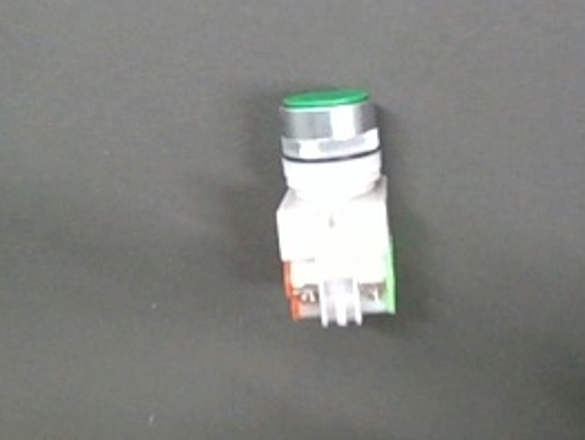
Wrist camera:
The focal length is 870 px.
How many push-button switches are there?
Just one
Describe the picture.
A push-button switch with a green cap, a silver collar and a white body lies on a plain dark grey surface.
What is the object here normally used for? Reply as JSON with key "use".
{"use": "pressing to switch an electrical circuit or machine on or off"}
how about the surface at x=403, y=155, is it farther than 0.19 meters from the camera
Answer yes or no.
yes
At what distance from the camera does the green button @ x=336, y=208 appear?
0.238 meters
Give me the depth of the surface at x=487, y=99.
0.257 meters
